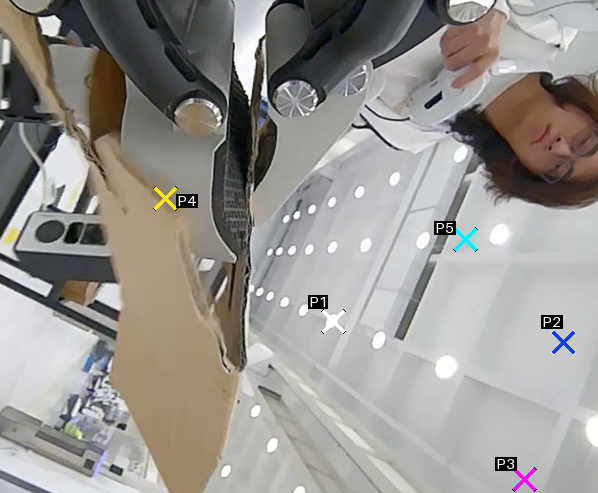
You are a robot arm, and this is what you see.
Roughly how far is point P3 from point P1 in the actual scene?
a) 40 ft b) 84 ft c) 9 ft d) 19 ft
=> c
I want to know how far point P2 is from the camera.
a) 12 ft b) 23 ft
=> a
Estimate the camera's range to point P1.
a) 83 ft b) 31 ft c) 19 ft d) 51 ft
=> c
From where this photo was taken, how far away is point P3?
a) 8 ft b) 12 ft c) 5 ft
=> b
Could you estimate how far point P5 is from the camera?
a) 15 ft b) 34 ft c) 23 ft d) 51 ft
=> a
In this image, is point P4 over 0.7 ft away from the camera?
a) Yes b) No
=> b
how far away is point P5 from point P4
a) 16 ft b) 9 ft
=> a
